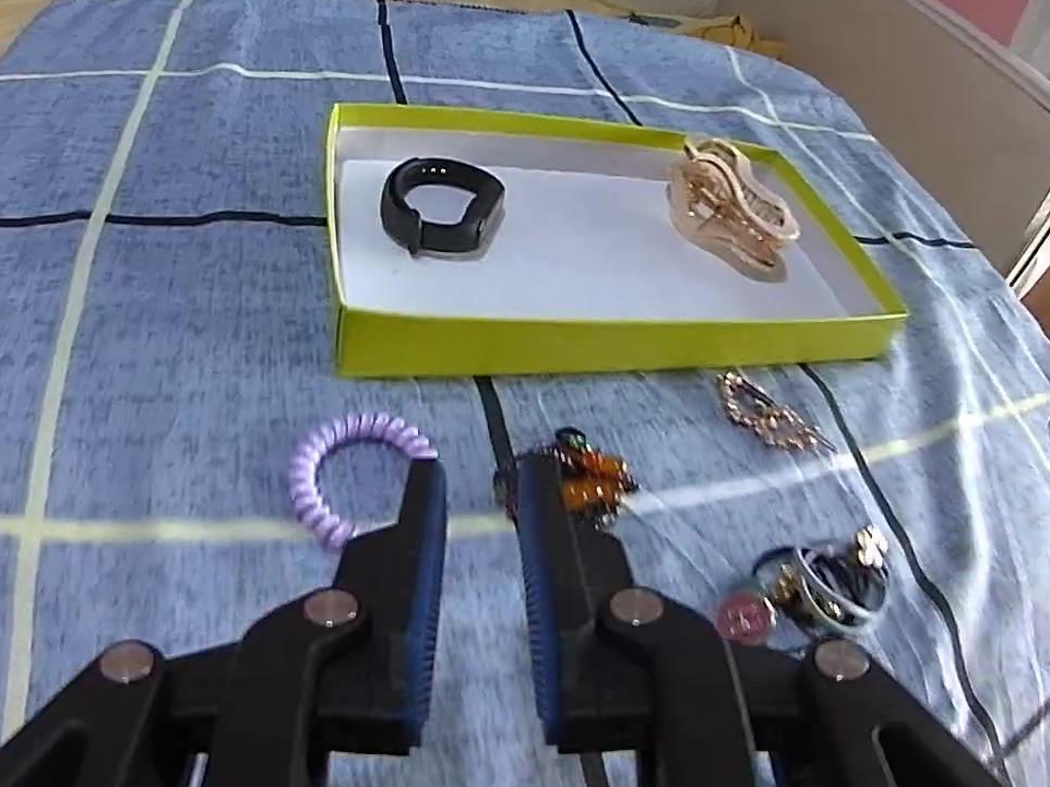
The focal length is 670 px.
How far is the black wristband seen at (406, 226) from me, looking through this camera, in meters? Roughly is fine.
~0.29 m

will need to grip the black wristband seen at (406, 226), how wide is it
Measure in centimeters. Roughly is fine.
~5 cm

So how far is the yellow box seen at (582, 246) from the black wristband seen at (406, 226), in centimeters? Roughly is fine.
~9 cm

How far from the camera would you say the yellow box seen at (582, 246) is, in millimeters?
~325 mm

